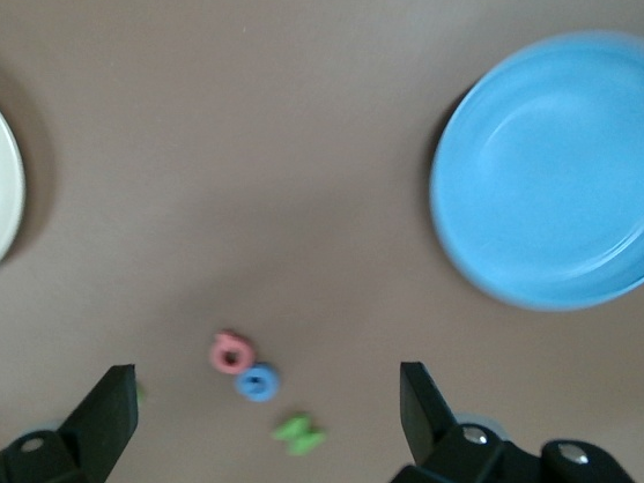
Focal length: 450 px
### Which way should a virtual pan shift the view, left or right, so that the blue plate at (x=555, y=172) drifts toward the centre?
Right

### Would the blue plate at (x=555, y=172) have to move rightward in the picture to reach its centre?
No

